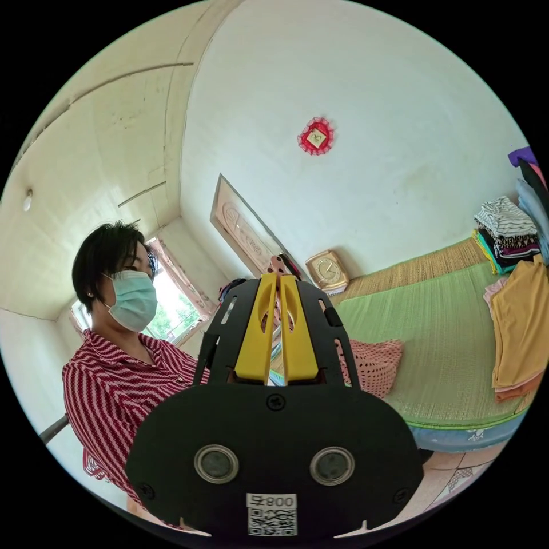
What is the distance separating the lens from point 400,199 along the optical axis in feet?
2.431

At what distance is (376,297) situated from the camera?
95.5cm

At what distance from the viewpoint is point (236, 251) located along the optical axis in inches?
99.92

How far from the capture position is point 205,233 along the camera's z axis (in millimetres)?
2858

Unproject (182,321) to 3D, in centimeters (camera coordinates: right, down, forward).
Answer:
(-202.4, 86.2, 303.6)

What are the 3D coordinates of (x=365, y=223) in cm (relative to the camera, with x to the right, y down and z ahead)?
(62.0, -39.9, 100.5)

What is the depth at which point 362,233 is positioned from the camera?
1.070 meters

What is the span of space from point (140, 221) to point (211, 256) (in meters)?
1.666

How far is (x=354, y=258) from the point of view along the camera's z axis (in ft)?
4.111

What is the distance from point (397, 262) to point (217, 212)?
242.2 centimetres

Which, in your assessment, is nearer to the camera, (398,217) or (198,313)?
(398,217)

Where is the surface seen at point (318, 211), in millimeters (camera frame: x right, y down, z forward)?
(324, -547, 1193)

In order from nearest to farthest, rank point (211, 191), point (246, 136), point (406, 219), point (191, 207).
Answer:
point (406, 219) → point (246, 136) → point (211, 191) → point (191, 207)

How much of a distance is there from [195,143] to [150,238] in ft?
7.852

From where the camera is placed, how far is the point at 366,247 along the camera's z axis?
111.9cm

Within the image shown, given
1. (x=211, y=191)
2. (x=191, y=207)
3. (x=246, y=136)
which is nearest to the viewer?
(x=246, y=136)

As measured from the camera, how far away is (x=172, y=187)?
2.244 m

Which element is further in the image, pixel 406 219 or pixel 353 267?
pixel 353 267

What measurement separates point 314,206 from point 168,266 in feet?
10.435

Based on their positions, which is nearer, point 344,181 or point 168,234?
point 344,181

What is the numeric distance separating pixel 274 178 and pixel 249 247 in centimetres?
122.5

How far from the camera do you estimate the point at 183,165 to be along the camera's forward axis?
1.889 meters

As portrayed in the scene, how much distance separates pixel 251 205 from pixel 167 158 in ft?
5.321
